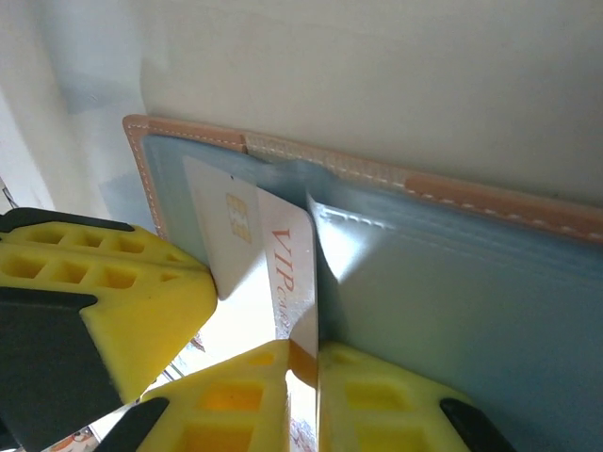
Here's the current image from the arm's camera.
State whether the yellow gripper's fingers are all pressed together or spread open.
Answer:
unclear; two fingers together, one apart
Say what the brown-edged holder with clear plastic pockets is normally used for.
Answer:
holding cards
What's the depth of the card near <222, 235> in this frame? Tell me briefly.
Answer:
Approximately 10.1 centimetres.
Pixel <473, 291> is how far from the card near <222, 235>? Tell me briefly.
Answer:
I'd say 6.5 centimetres.
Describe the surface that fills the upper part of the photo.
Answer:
a plain, pale beige surface
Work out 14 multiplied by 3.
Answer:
42
